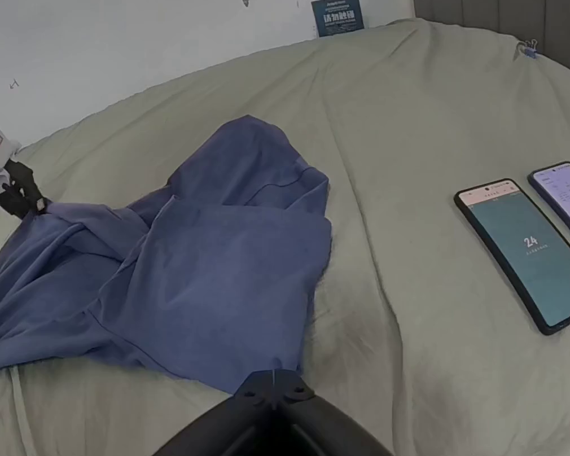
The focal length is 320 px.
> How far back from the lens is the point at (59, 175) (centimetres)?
58.2 cm
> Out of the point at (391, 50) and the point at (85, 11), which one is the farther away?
the point at (85, 11)
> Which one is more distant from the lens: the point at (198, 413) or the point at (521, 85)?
the point at (521, 85)
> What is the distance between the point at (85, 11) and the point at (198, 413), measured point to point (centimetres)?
127.3 cm
